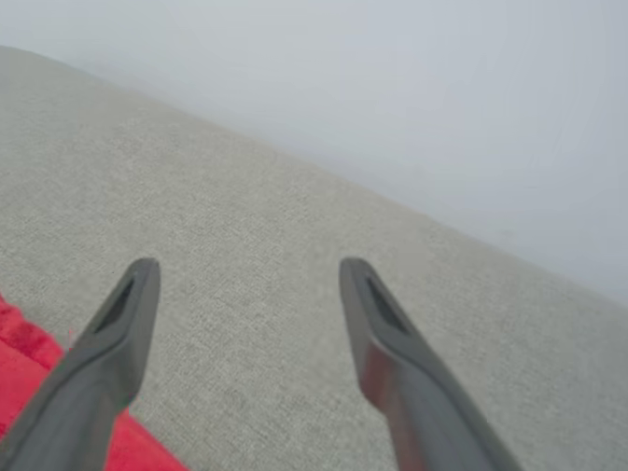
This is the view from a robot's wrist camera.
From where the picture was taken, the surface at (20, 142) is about 15.2in away.
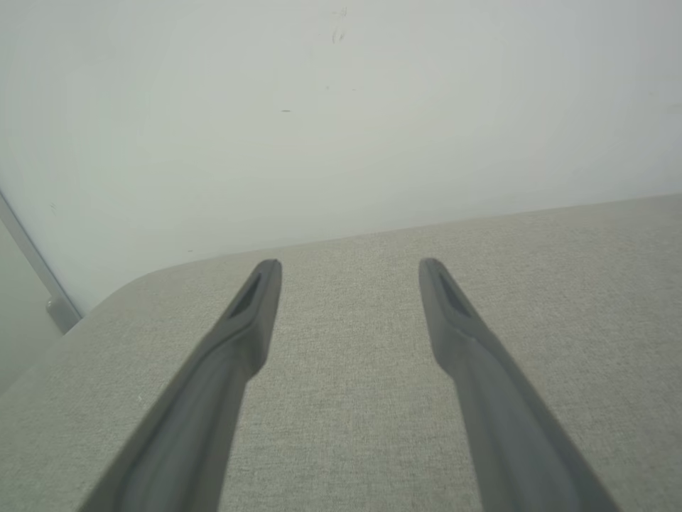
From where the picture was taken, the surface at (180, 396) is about 2.6in away.
